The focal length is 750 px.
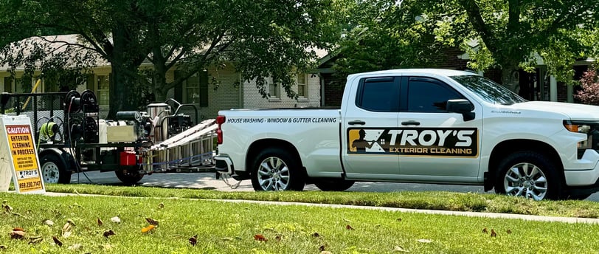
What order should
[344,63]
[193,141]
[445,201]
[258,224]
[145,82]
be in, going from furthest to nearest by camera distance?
[145,82] > [344,63] > [193,141] > [445,201] > [258,224]

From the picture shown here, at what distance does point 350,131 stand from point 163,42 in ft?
46.7

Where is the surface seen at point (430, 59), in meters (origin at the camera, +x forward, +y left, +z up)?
(20.58, -3.59, 1.85)

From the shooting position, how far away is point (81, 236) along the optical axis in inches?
264

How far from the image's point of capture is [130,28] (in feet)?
84.6

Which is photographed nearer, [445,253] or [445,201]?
[445,253]

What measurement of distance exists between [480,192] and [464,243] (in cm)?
592

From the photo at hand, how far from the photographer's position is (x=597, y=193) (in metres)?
12.4

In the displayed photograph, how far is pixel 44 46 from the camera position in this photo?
2972cm

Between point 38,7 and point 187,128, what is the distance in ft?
31.0

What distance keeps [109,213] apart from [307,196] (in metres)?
3.13

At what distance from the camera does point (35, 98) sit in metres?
15.0

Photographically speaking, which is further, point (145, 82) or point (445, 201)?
point (145, 82)

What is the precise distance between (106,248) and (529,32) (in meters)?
12.4

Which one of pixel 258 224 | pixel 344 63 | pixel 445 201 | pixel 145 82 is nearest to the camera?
pixel 258 224

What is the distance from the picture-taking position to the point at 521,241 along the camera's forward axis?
663 cm

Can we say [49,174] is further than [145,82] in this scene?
No

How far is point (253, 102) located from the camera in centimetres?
3278

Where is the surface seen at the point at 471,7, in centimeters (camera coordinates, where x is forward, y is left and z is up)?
(1680, -385, 268)

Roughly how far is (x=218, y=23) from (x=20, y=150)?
11.3m

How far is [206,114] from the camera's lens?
32.9 meters

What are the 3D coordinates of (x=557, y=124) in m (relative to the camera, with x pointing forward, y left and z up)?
(9.84, -3.37, 0.03)

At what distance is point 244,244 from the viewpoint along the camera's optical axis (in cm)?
635
